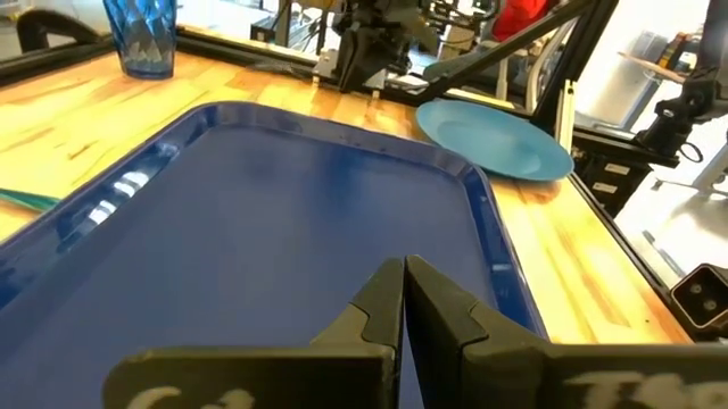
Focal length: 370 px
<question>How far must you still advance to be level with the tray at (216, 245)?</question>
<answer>6 in.</answer>
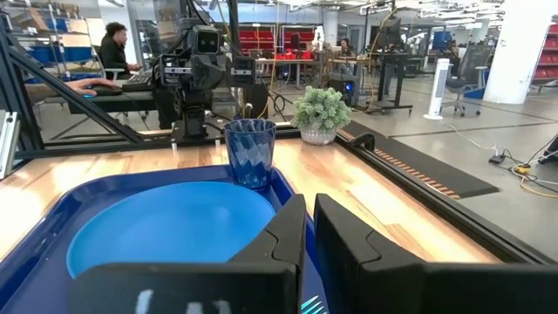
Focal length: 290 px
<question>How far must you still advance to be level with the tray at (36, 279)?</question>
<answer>6 in.</answer>
